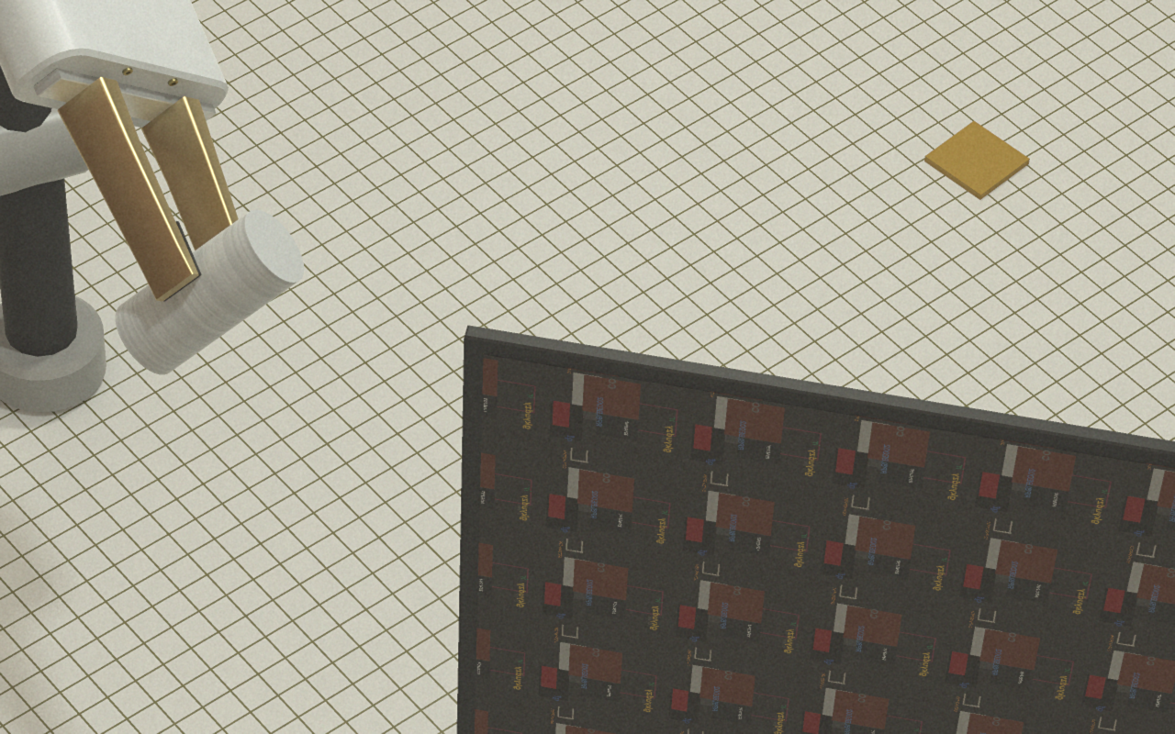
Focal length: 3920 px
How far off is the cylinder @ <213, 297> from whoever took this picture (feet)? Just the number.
5.8
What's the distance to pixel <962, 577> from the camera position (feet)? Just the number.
5.8
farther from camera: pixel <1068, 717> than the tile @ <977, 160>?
Nope
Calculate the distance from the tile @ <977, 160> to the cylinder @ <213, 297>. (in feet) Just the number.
2.5
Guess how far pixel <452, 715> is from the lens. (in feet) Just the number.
6.9
